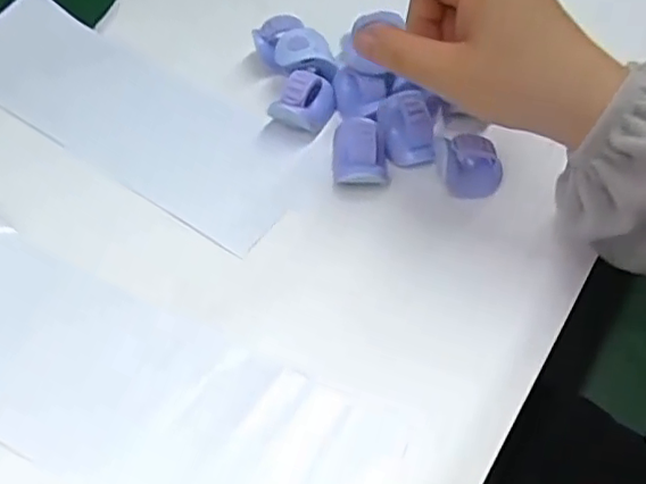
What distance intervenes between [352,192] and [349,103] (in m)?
0.071

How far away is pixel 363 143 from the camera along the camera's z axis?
1.193 feet

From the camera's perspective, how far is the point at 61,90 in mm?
422

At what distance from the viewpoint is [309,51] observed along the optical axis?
407 mm

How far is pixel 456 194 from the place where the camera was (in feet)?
1.230

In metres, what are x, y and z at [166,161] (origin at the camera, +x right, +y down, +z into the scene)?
(-0.089, -0.046, 0.387)

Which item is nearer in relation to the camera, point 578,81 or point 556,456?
point 578,81

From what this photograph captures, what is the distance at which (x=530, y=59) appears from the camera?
30.8 cm

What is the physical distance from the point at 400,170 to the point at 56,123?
8.17 inches

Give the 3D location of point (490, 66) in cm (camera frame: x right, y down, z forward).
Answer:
(7.8, -8.1, 30.8)

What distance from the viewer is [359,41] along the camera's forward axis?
13.13 inches

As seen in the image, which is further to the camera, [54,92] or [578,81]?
[54,92]

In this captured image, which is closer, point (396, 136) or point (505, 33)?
point (505, 33)

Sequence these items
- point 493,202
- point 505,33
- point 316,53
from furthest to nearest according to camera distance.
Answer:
point 316,53 > point 493,202 > point 505,33

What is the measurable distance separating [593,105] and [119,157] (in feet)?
0.841

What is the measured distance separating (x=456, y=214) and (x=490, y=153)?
1.52 inches

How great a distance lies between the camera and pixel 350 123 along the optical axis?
380 mm

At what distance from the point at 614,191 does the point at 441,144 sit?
106mm

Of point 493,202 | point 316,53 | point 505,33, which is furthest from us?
point 316,53

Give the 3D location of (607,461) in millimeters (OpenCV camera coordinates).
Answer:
(193, 149, 449)

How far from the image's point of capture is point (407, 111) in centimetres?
37.8

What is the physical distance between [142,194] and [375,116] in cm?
14.1

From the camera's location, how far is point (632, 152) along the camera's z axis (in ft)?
0.919
